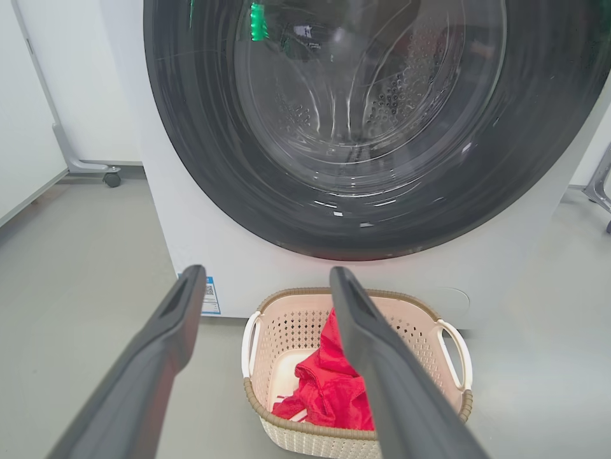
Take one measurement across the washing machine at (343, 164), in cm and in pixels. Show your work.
Actual size: about 56.6 cm
Opposite edges: (143, 164), (577, 164)
Size in pixels = 577 - 143 = 434 px
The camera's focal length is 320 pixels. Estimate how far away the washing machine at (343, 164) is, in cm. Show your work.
Distance = focal length * actual size / size in pixels = 320 * 56.6 / 434 = 41.7 cm
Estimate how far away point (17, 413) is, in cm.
49.3
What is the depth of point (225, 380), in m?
0.537
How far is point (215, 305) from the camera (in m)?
0.609
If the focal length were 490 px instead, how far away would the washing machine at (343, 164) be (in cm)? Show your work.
Distance = focal length * actual size / size in pixels = 490 * 56.6 / 434 = 63.9 cm
